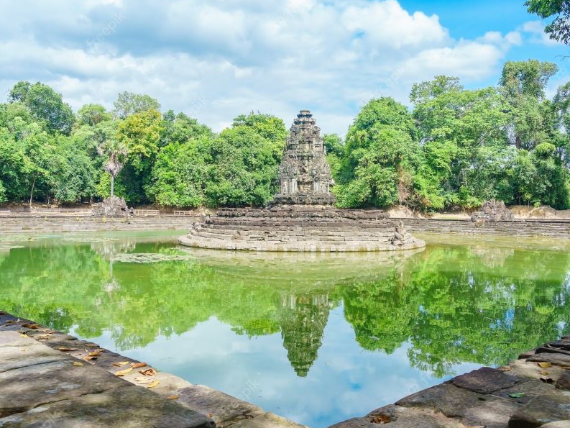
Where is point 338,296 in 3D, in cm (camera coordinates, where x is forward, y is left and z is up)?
(866, -104, -158)

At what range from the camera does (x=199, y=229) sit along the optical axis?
65.0 ft

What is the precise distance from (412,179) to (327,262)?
21141 millimetres

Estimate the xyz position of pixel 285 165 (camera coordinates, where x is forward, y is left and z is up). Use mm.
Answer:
(24279, -54, 2595)

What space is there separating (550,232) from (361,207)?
13970 millimetres

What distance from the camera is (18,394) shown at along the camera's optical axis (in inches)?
74.5

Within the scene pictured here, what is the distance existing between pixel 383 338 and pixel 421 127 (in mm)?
36151

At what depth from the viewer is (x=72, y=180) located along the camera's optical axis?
3984 cm

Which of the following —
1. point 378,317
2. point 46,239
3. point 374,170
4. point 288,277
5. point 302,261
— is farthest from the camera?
point 374,170

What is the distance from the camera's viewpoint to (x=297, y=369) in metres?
4.79

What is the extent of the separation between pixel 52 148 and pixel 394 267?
34782mm

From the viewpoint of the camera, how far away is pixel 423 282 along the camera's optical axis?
9.90m

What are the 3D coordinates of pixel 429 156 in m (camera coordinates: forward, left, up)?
(34.72, -11.30, 4.50)

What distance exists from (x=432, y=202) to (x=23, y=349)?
32840mm

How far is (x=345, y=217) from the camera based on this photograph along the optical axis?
64.8 feet

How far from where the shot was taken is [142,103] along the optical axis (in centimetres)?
5063

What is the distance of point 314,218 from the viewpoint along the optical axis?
18.9m

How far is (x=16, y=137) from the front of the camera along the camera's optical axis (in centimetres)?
3835

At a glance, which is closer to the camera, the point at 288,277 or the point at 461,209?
the point at 288,277

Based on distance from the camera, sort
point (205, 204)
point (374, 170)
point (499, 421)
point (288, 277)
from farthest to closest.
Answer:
point (205, 204), point (374, 170), point (288, 277), point (499, 421)

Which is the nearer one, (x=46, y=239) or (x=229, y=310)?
(x=229, y=310)

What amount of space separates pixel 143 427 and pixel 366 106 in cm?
3968

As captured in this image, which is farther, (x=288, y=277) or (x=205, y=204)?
(x=205, y=204)
